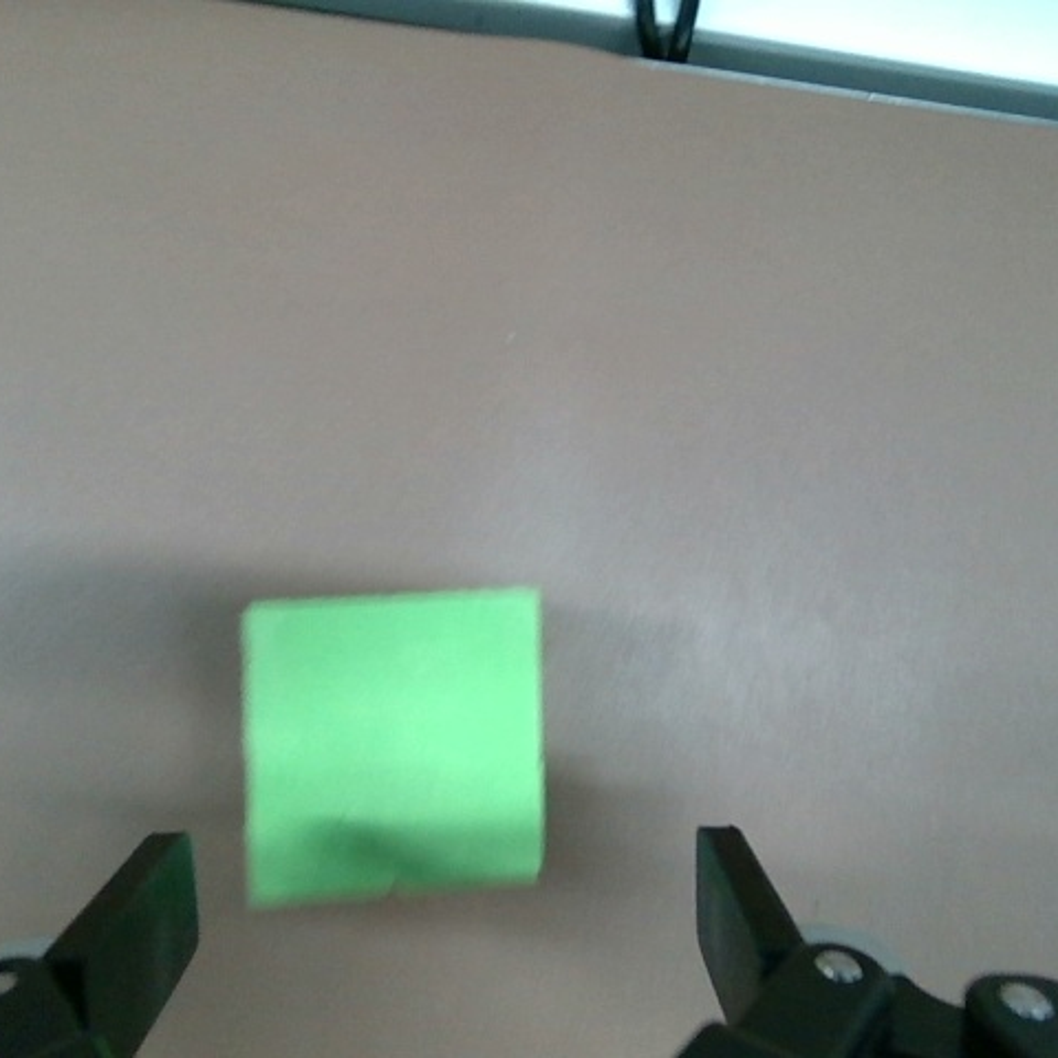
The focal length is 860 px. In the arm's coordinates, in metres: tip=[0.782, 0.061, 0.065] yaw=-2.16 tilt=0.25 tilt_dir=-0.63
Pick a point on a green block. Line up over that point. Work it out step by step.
Green block: pixel (393, 743)
Where the gripper would land: (448, 835)
Error right in the image: about -0.011 m
Error up in the image: about 0.019 m
Image right, in the arm's axes = (cos(yaw), sin(yaw)) = (cos(-2.16), sin(-2.16)) = (-0.556, -0.831)
Image up, in the arm's axes = (-sin(yaw), cos(yaw)) = (0.831, -0.556)
Move = error right * image right + error up * image up = -0.011 * (-0.556, -0.831) + 0.019 * (0.831, -0.556) = (0.022, -0.001) m
Target = tip + move = (0.782, 0.061) + (0.022, -0.001) = (0.804, 0.060) m
Distance to move = sqrt(0.022^2 + (-0.001)^2) = 0.022 m
Lined up already (within 0.02 m)? 0.022 >= 0.02, so no
